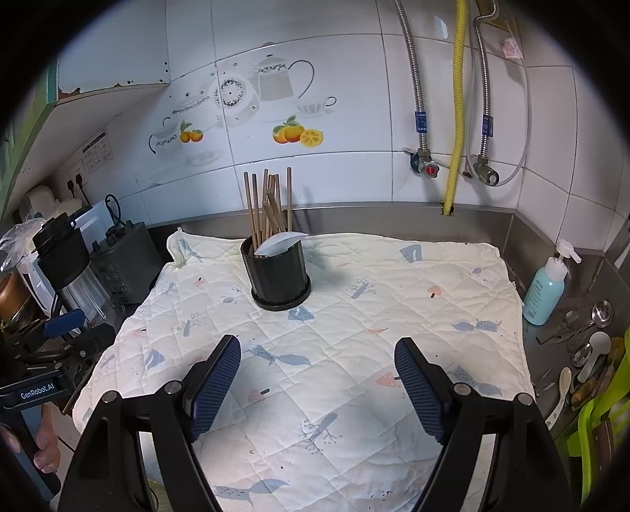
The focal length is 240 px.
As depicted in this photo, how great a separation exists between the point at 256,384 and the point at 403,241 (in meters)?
0.39

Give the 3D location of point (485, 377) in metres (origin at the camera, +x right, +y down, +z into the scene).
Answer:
(0.238, 0.148, 0.254)

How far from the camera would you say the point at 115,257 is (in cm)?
40.1

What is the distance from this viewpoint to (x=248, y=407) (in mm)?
277

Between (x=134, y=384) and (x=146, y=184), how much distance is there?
0.51 metres

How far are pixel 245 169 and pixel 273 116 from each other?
13.1 cm

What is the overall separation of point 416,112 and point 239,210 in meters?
0.43

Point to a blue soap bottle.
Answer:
(548,286)

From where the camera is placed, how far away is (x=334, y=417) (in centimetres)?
25.7

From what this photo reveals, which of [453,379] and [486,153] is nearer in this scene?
[453,379]

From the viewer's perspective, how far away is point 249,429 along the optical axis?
250 millimetres

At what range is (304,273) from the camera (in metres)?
0.43

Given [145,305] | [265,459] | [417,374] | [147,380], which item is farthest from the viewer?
[145,305]

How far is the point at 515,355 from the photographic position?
26.6cm

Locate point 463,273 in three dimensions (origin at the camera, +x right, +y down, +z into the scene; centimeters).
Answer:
(29.5, 0.2, 42.0)

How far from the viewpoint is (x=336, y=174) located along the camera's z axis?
0.46 metres

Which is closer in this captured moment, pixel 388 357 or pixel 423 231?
pixel 388 357

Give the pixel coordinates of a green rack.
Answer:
(599, 425)

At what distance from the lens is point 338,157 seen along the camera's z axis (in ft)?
1.44
